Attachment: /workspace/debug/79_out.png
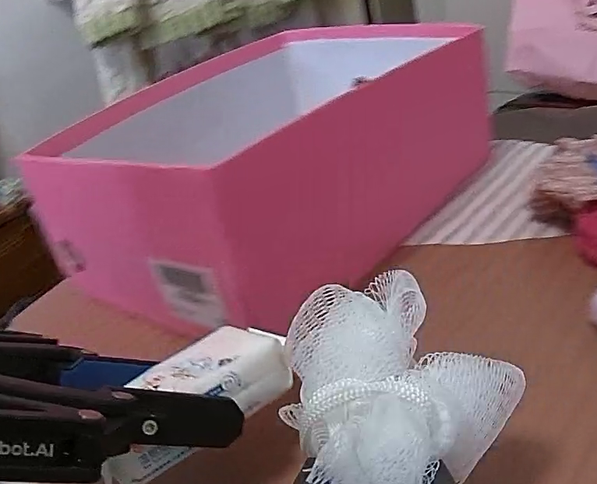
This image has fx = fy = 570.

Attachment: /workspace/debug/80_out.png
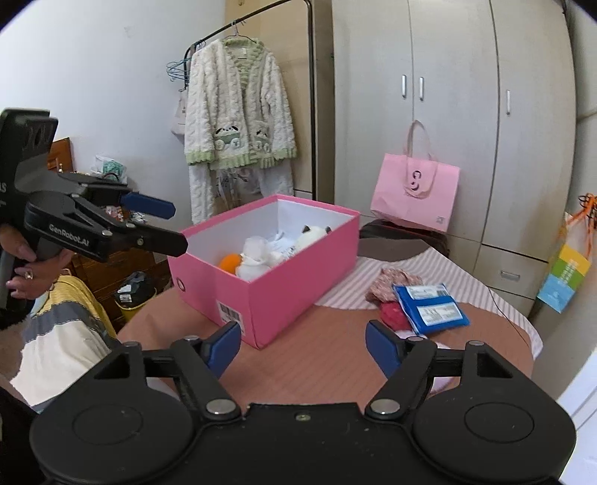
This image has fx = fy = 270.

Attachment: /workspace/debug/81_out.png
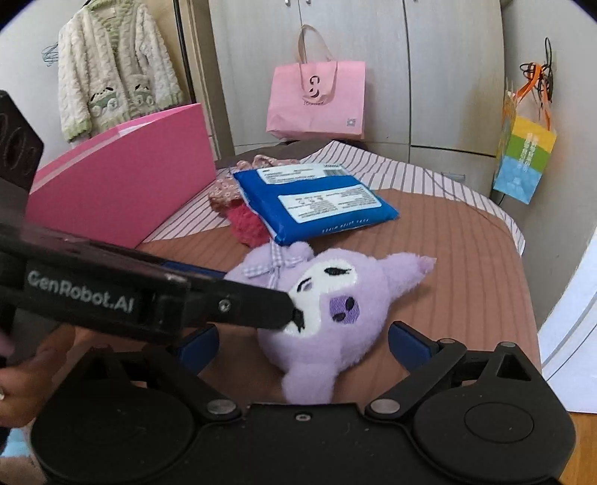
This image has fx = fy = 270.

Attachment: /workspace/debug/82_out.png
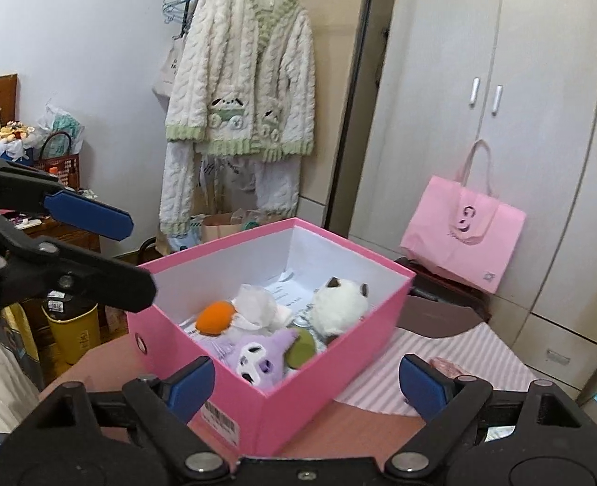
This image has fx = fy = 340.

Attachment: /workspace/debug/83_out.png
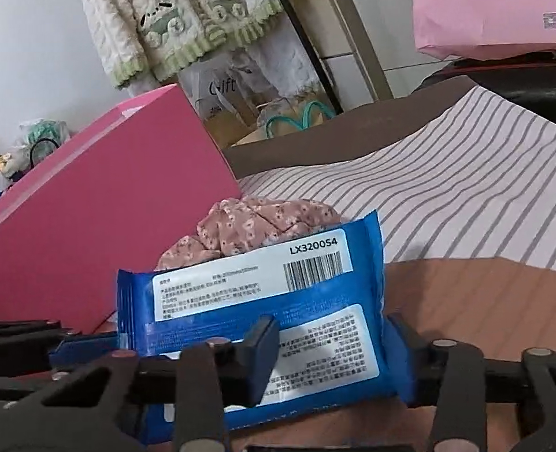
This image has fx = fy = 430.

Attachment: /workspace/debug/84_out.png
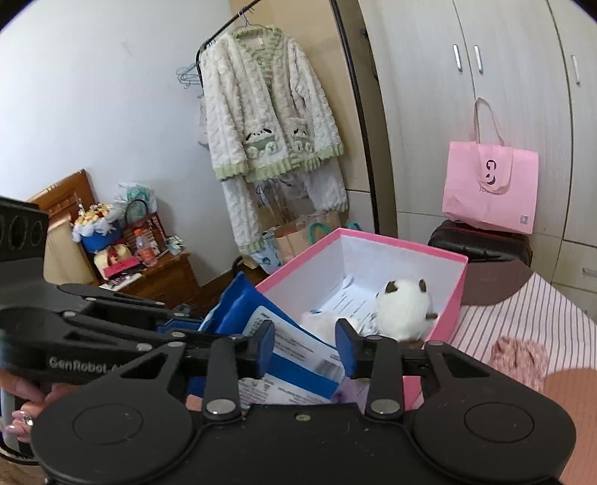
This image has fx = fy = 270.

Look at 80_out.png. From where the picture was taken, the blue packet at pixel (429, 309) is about 36.4 centimeters away.
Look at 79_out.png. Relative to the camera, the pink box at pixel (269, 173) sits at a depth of 25.9 centimeters.
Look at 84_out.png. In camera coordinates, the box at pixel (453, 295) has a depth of 25.8 centimeters.
